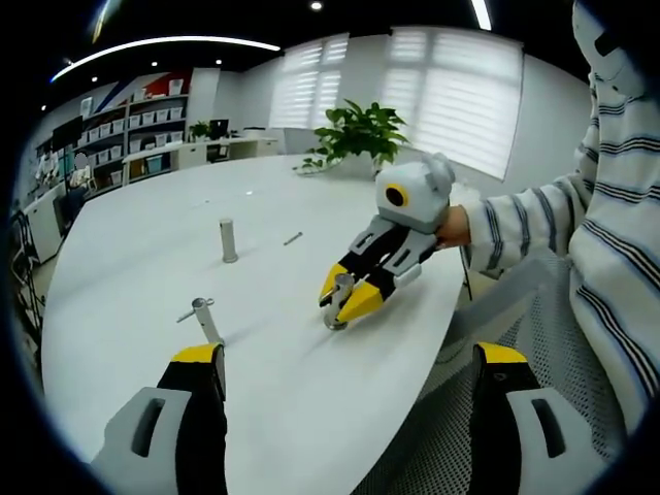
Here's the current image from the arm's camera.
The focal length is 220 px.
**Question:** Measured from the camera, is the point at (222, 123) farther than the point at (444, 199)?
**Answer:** yes

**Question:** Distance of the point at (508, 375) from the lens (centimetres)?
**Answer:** 7 cm

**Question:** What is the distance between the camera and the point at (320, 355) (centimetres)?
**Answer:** 20 cm

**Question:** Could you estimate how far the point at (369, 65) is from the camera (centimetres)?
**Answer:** 211 cm

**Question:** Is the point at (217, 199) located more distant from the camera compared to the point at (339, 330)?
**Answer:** yes

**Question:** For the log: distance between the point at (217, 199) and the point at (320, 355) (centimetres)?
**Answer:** 50 cm

